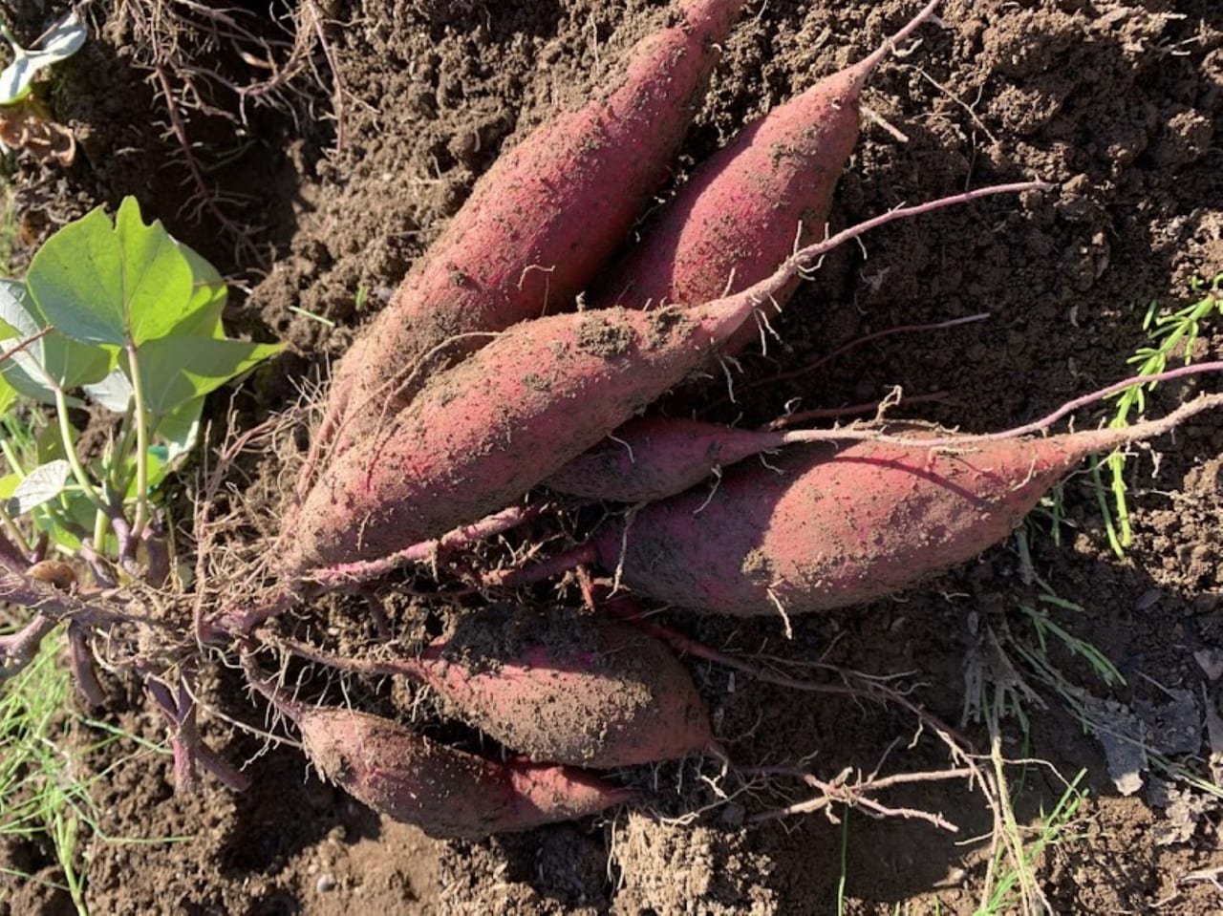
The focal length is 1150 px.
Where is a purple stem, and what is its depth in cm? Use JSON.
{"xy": [176, 736], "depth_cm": 47.2}
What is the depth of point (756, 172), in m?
0.392
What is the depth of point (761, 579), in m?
0.401
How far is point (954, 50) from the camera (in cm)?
41.6
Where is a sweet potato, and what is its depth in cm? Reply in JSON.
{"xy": [518, 415], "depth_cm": 37.9}
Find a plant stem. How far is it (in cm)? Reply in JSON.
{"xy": [139, 445], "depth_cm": 47.0}
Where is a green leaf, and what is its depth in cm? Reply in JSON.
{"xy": [112, 279], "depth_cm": 44.9}
